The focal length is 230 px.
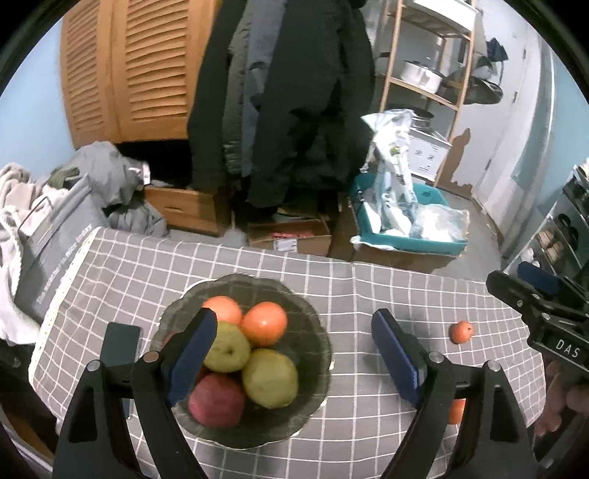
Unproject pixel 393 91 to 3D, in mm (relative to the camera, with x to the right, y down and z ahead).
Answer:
(438, -685, 735)

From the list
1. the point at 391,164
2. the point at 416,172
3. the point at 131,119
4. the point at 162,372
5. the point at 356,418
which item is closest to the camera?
the point at 162,372

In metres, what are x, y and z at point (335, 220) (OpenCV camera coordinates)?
(0.161, -0.106, 0.840)

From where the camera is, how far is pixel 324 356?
0.261 m

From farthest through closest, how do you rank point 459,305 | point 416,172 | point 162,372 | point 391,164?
point 416,172 > point 391,164 > point 459,305 > point 162,372

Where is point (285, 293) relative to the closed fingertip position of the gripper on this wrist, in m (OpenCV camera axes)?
(-0.010, 0.029, 0.186)

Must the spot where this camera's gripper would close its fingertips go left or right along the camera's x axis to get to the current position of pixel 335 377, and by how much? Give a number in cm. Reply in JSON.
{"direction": "right", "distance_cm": 5.8}

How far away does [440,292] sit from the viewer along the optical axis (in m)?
0.380

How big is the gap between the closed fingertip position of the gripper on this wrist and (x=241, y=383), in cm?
17.5

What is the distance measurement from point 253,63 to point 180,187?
56.0cm

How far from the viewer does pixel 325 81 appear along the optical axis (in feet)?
1.293

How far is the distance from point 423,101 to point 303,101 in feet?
2.482

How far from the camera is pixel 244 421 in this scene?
0.208m

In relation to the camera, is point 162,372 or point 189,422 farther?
point 189,422

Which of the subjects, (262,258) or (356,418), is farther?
(262,258)

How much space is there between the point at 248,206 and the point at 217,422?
27.79 inches

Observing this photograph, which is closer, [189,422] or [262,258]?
[189,422]

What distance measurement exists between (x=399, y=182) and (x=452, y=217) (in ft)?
0.676

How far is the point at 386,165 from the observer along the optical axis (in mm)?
487

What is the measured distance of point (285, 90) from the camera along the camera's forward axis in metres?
0.382

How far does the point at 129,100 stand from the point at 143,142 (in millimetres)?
259

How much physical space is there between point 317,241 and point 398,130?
43.6cm

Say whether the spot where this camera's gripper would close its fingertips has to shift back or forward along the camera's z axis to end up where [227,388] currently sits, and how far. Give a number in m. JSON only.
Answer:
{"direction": "forward", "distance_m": 0.084}

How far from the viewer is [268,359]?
0.244m

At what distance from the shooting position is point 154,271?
35.3cm

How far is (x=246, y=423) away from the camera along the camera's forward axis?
206mm

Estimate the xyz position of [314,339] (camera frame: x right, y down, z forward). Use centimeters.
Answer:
(2.8, 12.1, 28.4)
